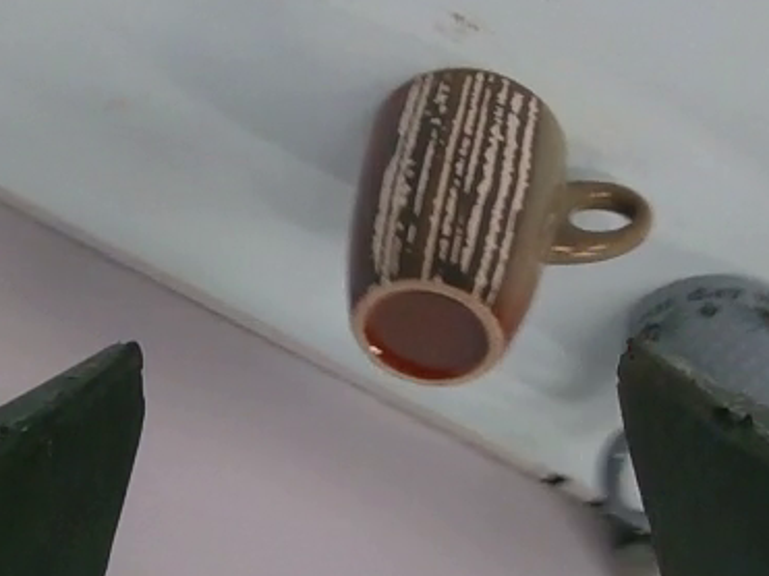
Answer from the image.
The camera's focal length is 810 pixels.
For a robot that picked up the blue-grey cup, which way would it carry it to reach the mug, left or right in the frame?

left

Vertically in the image, from the blue-grey cup to the mug: up or down?

up

